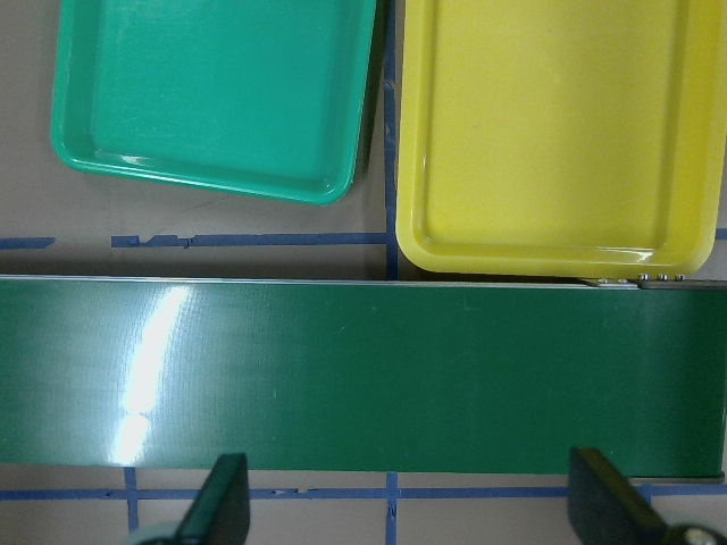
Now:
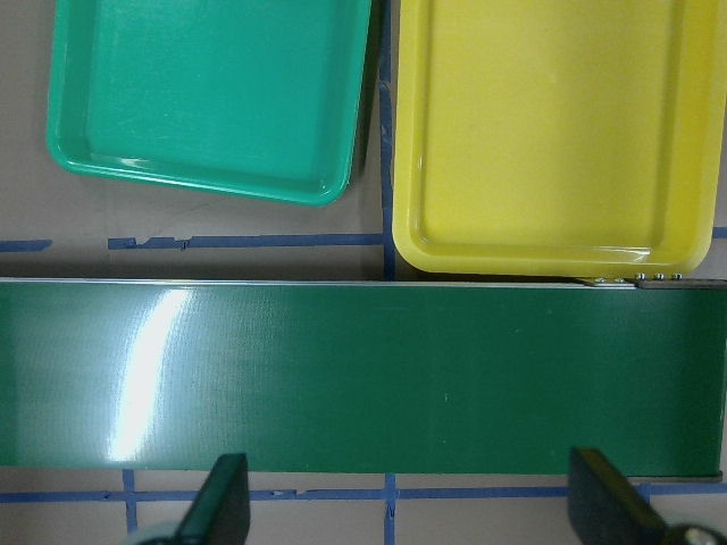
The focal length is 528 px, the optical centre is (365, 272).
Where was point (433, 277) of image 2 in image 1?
[436, 277]
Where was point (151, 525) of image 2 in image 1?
[152, 524]
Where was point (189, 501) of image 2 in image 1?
[190, 499]
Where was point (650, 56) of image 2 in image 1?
[654, 57]
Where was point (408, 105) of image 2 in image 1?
[412, 104]
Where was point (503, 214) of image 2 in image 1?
[507, 214]
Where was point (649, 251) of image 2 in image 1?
[652, 252]
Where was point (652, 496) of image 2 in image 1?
[653, 497]
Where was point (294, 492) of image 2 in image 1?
[295, 491]
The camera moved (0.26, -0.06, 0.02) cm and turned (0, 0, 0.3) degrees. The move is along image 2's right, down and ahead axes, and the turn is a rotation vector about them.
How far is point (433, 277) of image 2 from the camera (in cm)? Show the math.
Match in image 1: (436, 277)
Lens distortion: small
With the camera's turn undone = (436, 277) rotated by (0, 0, -0.3) degrees = (436, 277)
Shift in x = 436 - 433 = 3 px, too small to triangulate
Estimated depth ~ 46.8 cm
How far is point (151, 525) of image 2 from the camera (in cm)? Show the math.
Match in image 1: (152, 524)
Lens distortion: small
With the camera's turn undone = (152, 524) rotated by (0, 0, -0.3) degrees = (153, 525)
Shift in x = 153 - 151 = 2 px, too small to triangulate
Estimated depth ~ 49.9 cm
